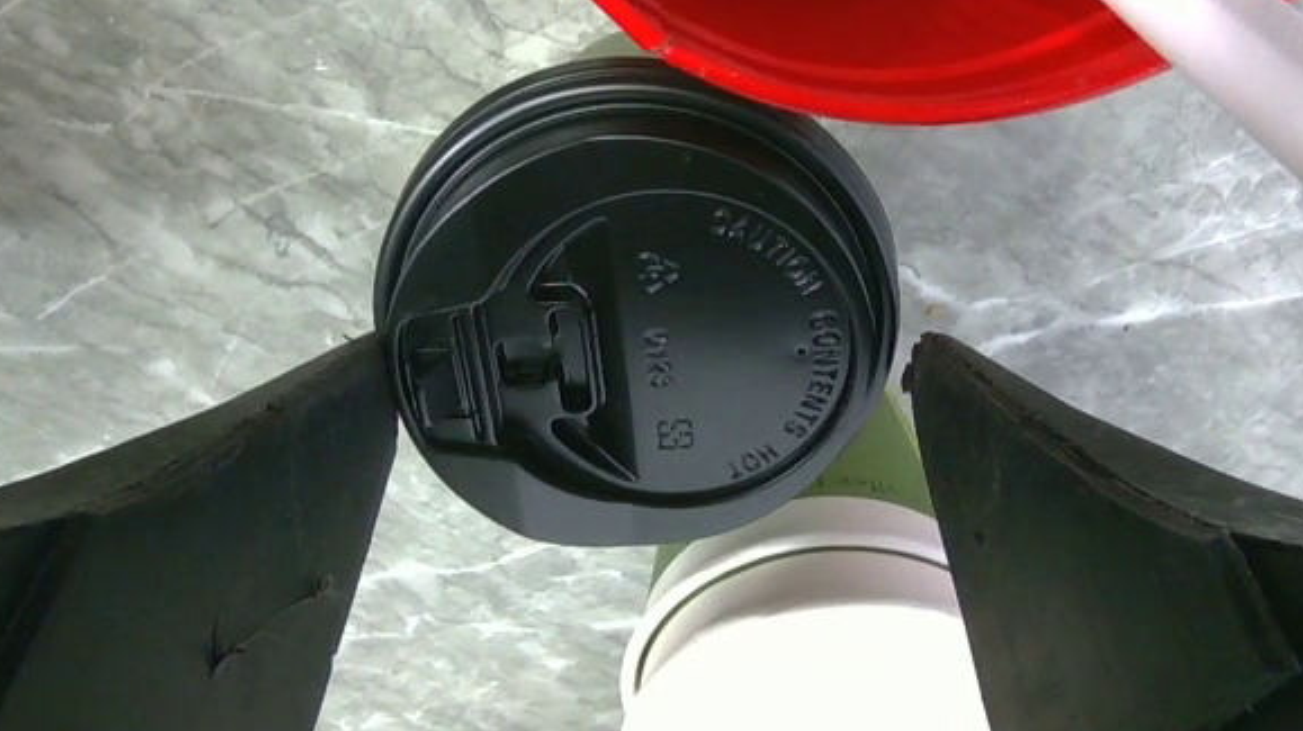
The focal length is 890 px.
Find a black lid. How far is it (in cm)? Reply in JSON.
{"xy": [635, 298], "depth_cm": 13.3}
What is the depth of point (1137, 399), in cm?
28.9
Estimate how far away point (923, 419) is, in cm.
14.3
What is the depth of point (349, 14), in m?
0.237
